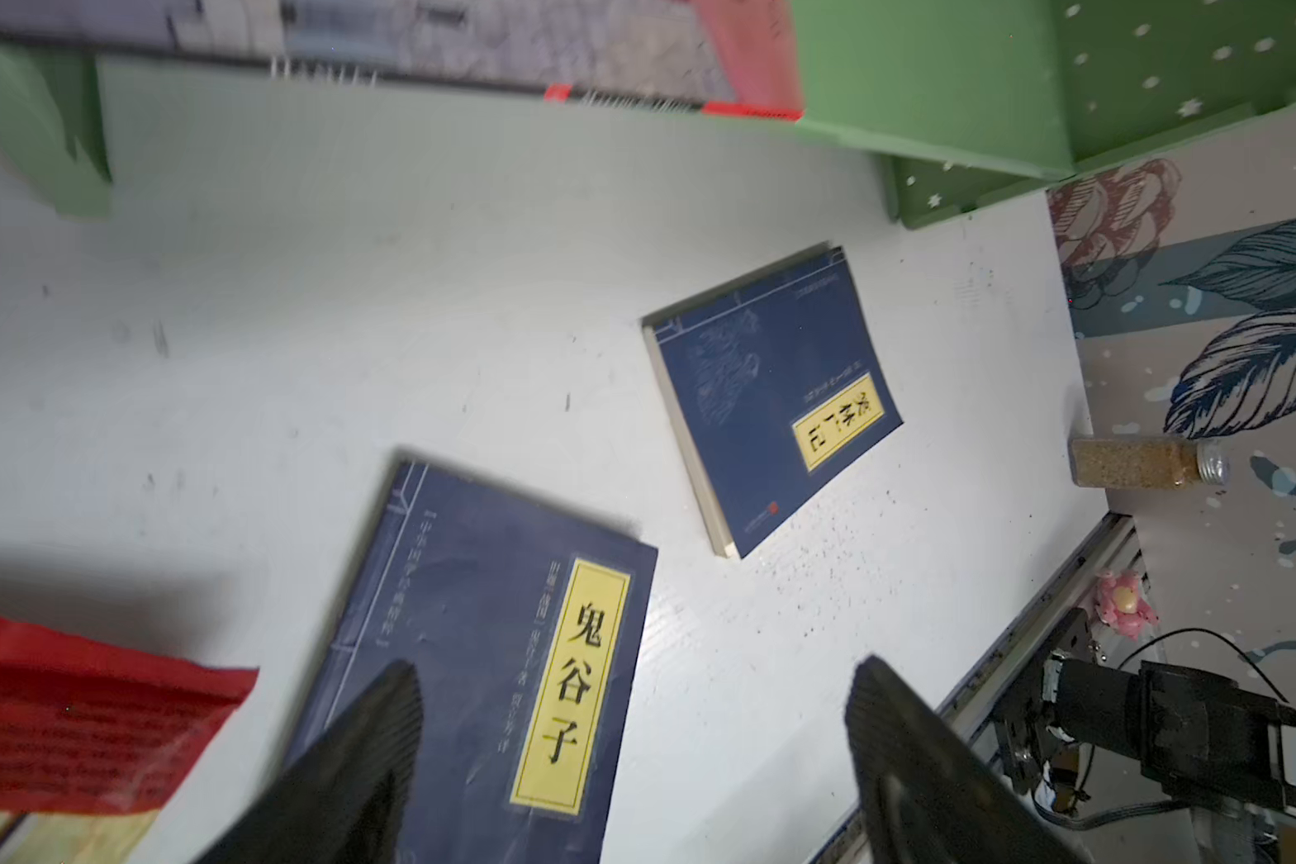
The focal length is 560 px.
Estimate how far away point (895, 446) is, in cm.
43.2
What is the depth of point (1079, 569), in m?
0.595
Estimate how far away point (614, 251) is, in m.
0.305
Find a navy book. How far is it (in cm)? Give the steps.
Pixel: (500, 593)
Edges: (333, 638), (620, 740)
Size in pixels = sqrt((620 - 333)**2 + (740 - 638)**2) = 305 px
True size ~ 13.0 cm
Distance = focal length * true size / size in pixels = 560 * 13.0 / 305 = 23.9 cm
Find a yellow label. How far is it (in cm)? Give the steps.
Pixel: (556, 755)
Edges: (543, 680), (605, 695)
Size in pixels = sqrt((605 - 543)**2 + (695 - 680)**2) = 64 px
True size ~ 2.9 cm
Distance = focal length * true size / size in pixels = 560 * 2.9 / 64 = 25.4 cm
